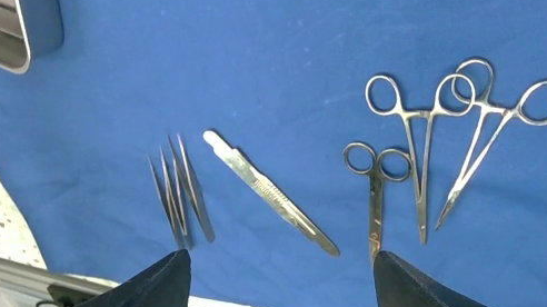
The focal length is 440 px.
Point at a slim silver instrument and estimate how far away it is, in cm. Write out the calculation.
Location: (262, 186)
Edges: (206, 132), (336, 255)
Size in the image = √((336 − 206)² + (255 − 132)²) = 179 px
Real size ≈ 16.0 cm
Distance from the camera = focal length × real size / size in the image = 440 × 16.0 / 179 = 39.3 cm
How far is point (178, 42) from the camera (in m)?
0.345
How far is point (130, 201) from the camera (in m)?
0.485
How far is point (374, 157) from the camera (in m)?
0.325
